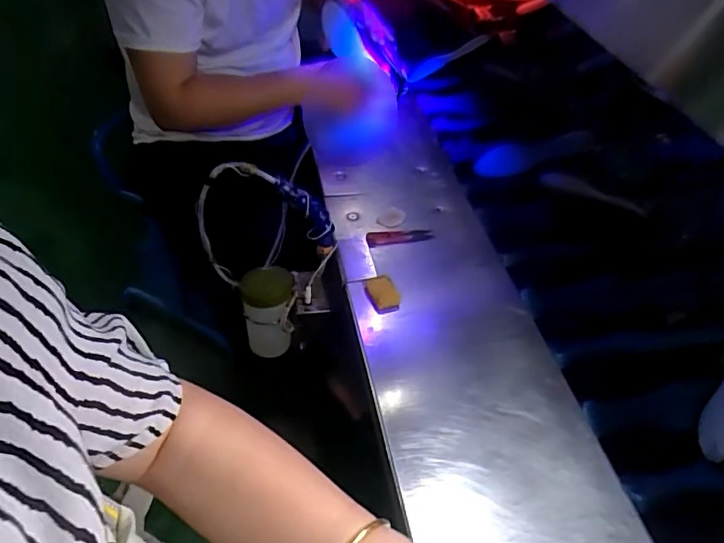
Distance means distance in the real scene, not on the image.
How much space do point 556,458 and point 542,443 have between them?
0.020 m

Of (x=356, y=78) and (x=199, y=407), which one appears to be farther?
(x=356, y=78)

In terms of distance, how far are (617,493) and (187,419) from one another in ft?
1.518

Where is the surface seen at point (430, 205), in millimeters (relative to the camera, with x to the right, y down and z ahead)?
(111, -108, 881)

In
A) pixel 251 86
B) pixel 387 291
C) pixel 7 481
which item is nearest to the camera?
pixel 7 481

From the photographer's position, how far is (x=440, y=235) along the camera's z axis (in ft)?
2.709

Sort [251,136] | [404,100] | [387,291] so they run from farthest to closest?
[404,100], [251,136], [387,291]

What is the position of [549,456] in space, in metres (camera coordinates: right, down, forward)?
(0.202, 0.200, 0.587)

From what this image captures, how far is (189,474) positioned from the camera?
32.4cm

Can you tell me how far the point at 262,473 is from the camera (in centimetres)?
31.9

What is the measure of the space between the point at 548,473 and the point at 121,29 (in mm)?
835

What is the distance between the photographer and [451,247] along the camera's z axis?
0.819 m

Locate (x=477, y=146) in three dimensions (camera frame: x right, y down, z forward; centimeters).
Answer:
(23.6, -25.5, 110.6)

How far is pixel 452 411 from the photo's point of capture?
2.021 ft

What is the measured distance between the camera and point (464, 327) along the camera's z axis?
2.411ft

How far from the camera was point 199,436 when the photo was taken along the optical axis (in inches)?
12.69

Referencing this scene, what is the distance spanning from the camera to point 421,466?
56.3 centimetres

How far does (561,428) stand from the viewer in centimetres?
61.5

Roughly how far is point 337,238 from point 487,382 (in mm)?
296

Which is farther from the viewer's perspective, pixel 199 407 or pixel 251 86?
pixel 251 86

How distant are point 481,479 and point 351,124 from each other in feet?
2.257

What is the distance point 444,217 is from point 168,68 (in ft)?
1.588

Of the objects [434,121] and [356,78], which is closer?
[356,78]
